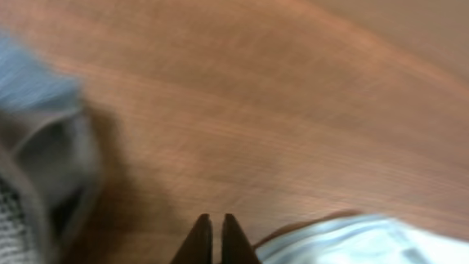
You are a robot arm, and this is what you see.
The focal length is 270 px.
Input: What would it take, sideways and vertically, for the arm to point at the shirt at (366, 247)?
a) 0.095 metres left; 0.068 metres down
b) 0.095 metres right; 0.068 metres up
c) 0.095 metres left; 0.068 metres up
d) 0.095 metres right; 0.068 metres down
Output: d
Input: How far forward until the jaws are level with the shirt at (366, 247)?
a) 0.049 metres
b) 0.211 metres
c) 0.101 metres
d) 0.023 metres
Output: a
